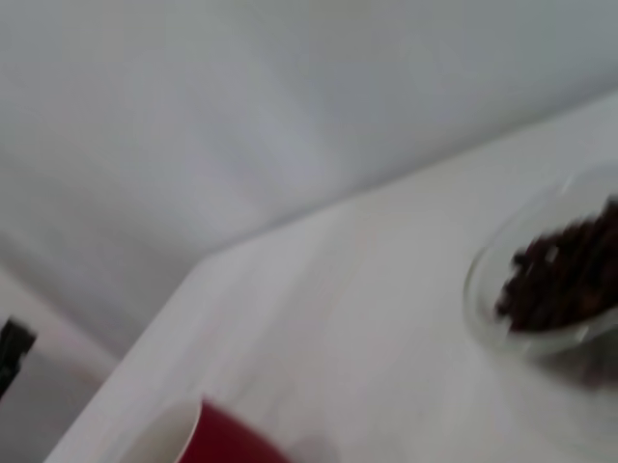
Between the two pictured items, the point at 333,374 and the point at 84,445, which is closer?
the point at 333,374

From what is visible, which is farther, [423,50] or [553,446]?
[423,50]

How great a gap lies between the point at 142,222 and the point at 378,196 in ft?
1.691

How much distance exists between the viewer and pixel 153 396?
628mm

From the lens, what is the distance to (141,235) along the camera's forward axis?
0.988 metres

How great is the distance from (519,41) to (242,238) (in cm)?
49.5

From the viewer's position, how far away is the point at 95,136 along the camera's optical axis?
82.4cm

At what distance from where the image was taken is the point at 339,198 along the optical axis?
651 millimetres

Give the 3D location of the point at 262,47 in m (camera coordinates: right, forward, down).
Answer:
(-0.052, 0.572, -0.181)

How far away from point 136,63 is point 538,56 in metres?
0.437

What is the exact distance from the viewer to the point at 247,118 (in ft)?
2.151

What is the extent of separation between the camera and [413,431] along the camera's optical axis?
0.297 m

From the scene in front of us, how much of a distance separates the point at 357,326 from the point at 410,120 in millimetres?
230

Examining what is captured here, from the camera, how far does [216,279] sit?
2.543 feet

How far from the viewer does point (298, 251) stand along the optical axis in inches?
24.38

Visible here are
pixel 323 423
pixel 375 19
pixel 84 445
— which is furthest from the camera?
pixel 84 445

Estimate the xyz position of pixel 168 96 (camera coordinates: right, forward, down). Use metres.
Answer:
(-0.173, 0.691, -0.160)

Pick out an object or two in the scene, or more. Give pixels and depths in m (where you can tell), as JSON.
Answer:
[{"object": "beans", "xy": [565, 280]}, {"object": "red cup", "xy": [217, 439], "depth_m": 0.288}]
